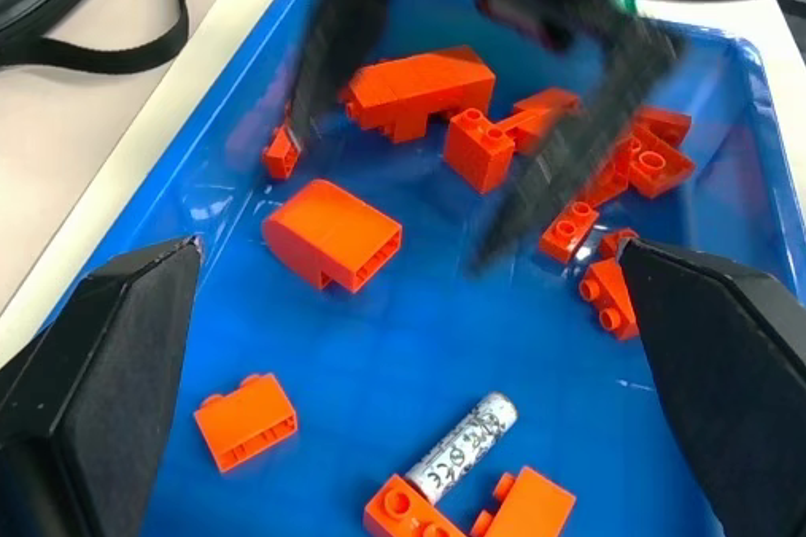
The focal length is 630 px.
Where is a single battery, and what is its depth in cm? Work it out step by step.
Location: (461, 442)
Opposite edges: (451, 431), (479, 459)
Apparent span = √((479 − 451)² + (459 − 431)²) = 40 px
True span ≈ 1.2 cm
Depth = focal length × true span / apparent span = 630 × 1.2 / 40 = 18.9 cm
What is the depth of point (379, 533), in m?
0.187
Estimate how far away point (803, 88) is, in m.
0.367
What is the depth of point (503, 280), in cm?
25.9
